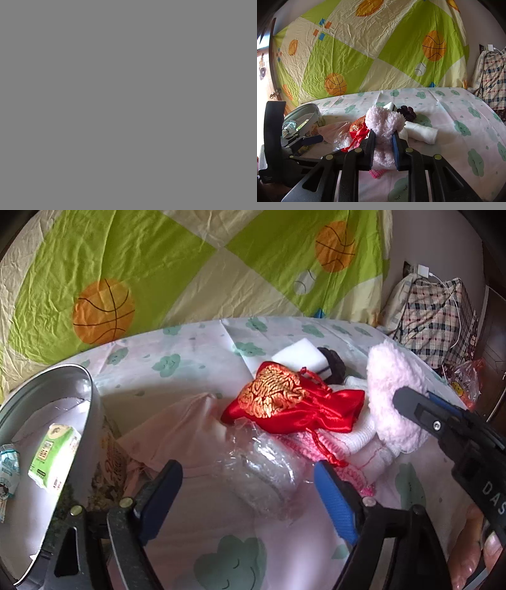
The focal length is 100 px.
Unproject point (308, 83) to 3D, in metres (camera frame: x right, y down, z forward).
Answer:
(-0.483, -0.152, 0.471)

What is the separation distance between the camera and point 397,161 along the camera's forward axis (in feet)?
0.22

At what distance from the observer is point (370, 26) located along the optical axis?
310 mm

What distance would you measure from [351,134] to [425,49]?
45.9 centimetres

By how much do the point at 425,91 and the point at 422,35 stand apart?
278 millimetres

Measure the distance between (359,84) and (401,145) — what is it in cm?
45.5

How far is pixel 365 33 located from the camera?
0.33m

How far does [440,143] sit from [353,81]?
464 mm

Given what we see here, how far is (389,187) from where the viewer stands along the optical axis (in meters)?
0.11

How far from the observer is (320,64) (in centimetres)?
40.7

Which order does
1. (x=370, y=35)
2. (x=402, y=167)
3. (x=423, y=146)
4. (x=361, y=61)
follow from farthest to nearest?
(x=361, y=61), (x=370, y=35), (x=423, y=146), (x=402, y=167)

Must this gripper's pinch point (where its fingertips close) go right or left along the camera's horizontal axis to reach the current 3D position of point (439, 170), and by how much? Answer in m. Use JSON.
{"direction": "right", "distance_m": 0.040}

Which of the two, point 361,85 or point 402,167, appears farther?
point 361,85

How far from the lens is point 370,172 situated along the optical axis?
13.9 centimetres

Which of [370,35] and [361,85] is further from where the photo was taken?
[361,85]

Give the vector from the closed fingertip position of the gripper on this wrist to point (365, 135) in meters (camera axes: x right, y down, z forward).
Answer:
(-0.028, 0.011, 0.022)

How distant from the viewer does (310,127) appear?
20.7 centimetres

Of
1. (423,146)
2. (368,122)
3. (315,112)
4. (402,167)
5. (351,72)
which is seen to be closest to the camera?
(402,167)

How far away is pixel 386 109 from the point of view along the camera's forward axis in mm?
129

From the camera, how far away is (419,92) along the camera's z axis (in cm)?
41.0

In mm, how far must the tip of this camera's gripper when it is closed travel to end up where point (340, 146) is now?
118

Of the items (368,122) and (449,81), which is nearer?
(368,122)

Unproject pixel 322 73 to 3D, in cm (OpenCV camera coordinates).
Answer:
(-34.1, -18.9, 43.5)

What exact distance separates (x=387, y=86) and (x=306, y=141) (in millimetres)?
431

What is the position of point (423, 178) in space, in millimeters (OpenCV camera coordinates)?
(26, 46, 44)

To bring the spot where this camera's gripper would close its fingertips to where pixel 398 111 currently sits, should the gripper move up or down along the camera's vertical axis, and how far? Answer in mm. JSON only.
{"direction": "up", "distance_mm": 24}

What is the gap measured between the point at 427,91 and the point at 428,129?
27.9 centimetres
